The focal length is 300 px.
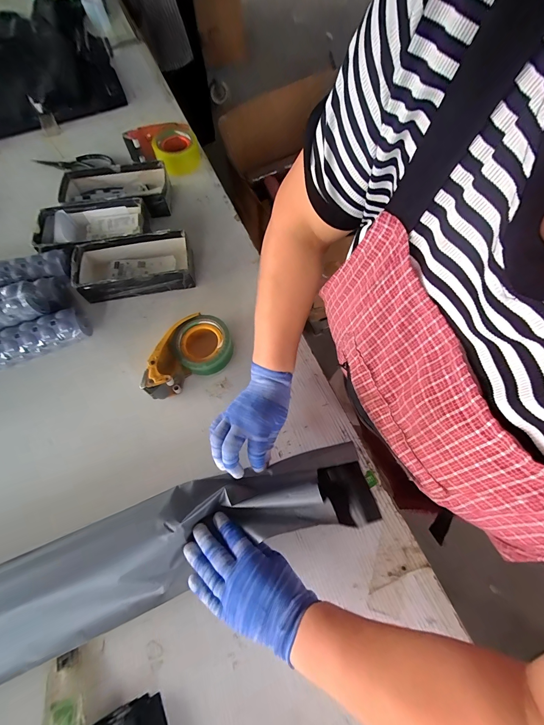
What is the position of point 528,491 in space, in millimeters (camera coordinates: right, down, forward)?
(149, 75, 175)

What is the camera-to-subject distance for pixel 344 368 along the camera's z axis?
1.005 ft

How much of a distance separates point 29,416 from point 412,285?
0.616m

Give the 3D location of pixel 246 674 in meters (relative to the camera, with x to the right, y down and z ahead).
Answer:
(-0.032, 0.386, 0.372)

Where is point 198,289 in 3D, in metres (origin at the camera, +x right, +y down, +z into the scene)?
(-0.149, -0.149, 0.608)

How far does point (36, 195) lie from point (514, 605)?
6.865 feet

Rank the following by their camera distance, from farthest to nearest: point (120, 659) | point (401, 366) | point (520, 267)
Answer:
point (120, 659) → point (401, 366) → point (520, 267)

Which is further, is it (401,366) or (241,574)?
(241,574)

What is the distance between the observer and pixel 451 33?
0.537 feet

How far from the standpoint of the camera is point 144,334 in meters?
0.564

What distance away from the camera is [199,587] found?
14.46 inches

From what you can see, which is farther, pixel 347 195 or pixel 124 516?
pixel 124 516

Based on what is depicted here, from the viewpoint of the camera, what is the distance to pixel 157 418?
0.541m

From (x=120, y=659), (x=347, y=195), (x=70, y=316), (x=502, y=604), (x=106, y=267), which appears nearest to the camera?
(x=347, y=195)

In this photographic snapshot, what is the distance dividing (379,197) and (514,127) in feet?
0.391

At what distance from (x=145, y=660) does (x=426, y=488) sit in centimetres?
42.1

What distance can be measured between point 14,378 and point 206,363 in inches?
13.60

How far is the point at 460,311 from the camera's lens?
0.208m

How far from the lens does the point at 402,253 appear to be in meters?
0.221

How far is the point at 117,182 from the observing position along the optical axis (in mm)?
725

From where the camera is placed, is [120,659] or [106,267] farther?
[106,267]

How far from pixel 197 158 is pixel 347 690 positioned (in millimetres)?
978

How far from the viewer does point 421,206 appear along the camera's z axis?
200 millimetres
